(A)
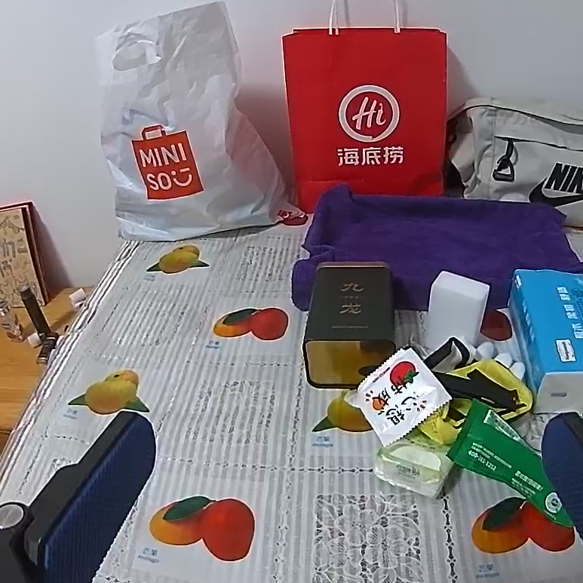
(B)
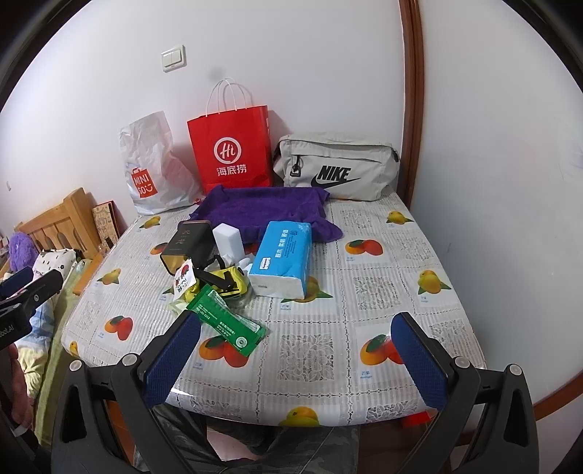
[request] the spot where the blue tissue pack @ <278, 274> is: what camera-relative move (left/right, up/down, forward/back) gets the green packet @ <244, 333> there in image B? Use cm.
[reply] right: 5.1, then up: 8.9, then forward: 3.3
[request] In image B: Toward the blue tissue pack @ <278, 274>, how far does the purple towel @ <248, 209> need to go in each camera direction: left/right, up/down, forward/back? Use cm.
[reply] right: 10.8, then down: 14.9, then back: 26.5
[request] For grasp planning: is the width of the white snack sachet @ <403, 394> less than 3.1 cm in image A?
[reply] nope
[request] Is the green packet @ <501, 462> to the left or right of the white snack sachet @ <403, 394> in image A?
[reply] right
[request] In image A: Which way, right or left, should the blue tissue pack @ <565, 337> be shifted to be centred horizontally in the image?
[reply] left
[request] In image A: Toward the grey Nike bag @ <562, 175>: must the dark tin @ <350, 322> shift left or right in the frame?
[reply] right
